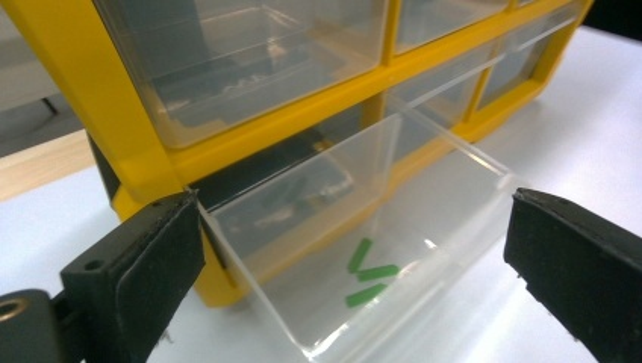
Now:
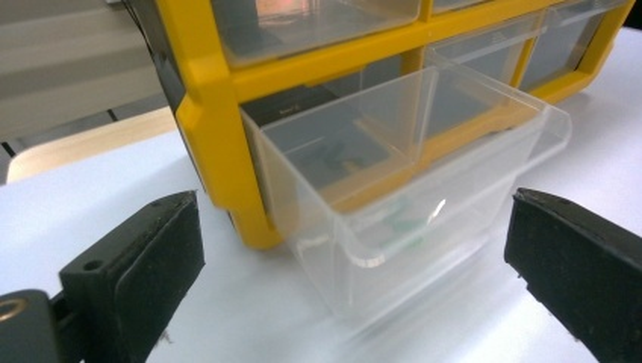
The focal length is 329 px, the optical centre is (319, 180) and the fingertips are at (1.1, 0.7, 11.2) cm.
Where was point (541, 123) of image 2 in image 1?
[500, 184]
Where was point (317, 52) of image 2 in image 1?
[274, 114]
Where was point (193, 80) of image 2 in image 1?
[127, 180]
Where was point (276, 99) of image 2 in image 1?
[231, 168]
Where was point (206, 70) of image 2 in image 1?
[142, 168]
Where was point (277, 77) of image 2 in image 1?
[228, 152]
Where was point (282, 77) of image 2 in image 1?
[233, 151]
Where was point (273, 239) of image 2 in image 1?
[236, 295]
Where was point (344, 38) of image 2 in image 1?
[302, 96]
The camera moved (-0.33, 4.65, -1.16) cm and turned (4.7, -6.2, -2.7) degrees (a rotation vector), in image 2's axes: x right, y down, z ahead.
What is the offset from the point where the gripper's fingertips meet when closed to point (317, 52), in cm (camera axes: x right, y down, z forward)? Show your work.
Same point in image 1: (274, 114)
Lens distortion: small
With the camera's turn undone = (274, 114) rotated by (-4.7, 6.2, 2.7) degrees = (313, 141)
Parallax in y = 141 - 52 = 89 px
Pixels from centre = 141 - 180 = -39 px
Depth = (focal length × move down - pixels from centre × move ahead) / parallax = (329 × 4.65 - (-39) × (-1.16)) / 89 = (1529.85 - 45.24) / 89 = 1484.61 / 89 = 16.7 cm
Right of the camera = (x - centre x) × depth / focal length = (317 - 319) × 16.7 / 329 = -0.1 cm
Down from the camera = (y - centre y) × depth / focal length = (52 - 180) × 16.7 / 329 = -6.5 cm
Offset = (right, down, depth) - fingertips = (-0.1, -6.5, 16.7) - (1.1, 0.7, 11.2) = (-1.2, -7.2, 5.5) cm
If I closed now, would that point be between the fingertips? no
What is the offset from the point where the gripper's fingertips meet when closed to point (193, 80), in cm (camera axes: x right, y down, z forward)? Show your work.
Same point in image 1: (127, 180)
Lens distortion: small
With the camera's turn undone = (127, 180) rotated by (-4.7, 6.2, 2.7) degrees = (171, 199)
Parallax in y = 199 - 80 = 119 px
Pixels from centre = 199 - 180 = 19 px
Depth = (focal length × move down - pixels from centre × move ahead) / parallax = (329 × 4.65 - 19 × (-1.16)) / 119 = (1529.85 - (-22.04)) / 119 = 1551.89 / 119 = 13.0 cm
Right of the camera = (x - centre x) × depth / focal length = (193 - 319) × 13.0 / 329 = -5.0 cm
Down from the camera = (y - centre y) × depth / focal length = (80 - 180) × 13.0 / 329 = -4.0 cm
Offset = (right, down, depth) - fingertips = (-5.0, -4.0, 13.0) - (1.1, 0.7, 11.2) = (-6.1, -4.7, 1.8) cm
If I closed now, would that point be between the fingertips? no
